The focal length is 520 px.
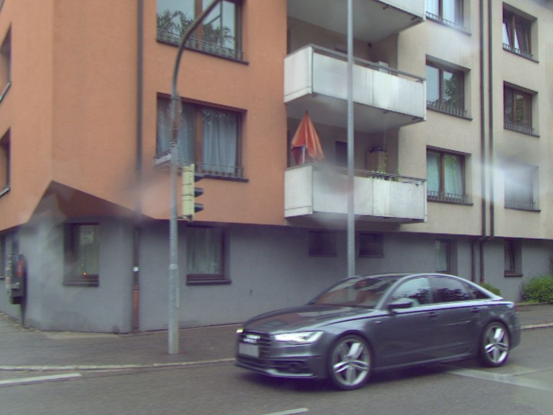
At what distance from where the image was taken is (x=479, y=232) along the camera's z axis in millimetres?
18214

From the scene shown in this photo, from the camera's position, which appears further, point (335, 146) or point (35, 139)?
point (335, 146)

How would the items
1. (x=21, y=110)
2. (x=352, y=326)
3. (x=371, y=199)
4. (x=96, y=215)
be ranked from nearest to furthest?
(x=352, y=326) → (x=96, y=215) → (x=21, y=110) → (x=371, y=199)

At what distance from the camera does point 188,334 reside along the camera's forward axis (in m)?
11.9

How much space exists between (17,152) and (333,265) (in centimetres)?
862

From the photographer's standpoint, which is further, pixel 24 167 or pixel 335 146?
pixel 335 146

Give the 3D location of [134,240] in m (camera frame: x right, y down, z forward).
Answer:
(-3.08, 0.69, 11.06)

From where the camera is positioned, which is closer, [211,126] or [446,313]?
[446,313]

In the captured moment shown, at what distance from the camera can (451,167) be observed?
18.2m

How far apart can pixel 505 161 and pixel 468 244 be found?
12.1 feet

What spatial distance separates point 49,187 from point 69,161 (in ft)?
2.21

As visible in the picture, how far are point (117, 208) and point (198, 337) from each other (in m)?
3.18

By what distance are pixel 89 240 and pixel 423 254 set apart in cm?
1046

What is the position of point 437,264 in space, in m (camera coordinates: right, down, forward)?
(5.43, 1.89, 17.92)

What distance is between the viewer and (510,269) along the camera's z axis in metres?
20.2

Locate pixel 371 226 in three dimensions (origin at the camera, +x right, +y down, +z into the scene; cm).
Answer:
(278, 55, 1554)

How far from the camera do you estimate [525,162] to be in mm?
20929

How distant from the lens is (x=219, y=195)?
39.7 feet

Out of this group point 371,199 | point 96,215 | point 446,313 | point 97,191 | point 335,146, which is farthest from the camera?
point 335,146

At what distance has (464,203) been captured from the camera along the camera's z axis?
58.6ft

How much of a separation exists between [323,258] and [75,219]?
6.58m

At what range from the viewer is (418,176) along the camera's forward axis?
1496 centimetres

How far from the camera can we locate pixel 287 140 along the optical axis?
14696 mm
